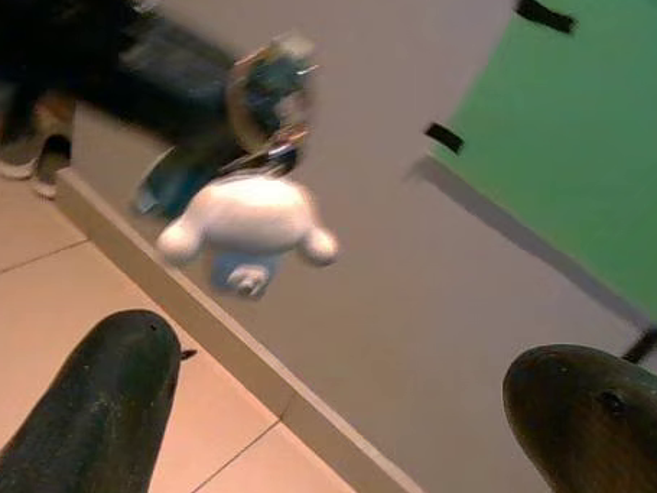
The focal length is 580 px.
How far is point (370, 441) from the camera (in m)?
0.950
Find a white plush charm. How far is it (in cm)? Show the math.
Location: (263, 217)
Edges: (247, 175), (247, 255)
Size in the image = 255 − 175 = 80 px
True size ≈ 2.3 cm
Distance = focal length × true size ÷ size in the image = 580 × 2.3 ÷ 80 = 16.7 cm
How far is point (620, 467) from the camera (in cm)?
7.3
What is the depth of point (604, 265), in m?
0.612
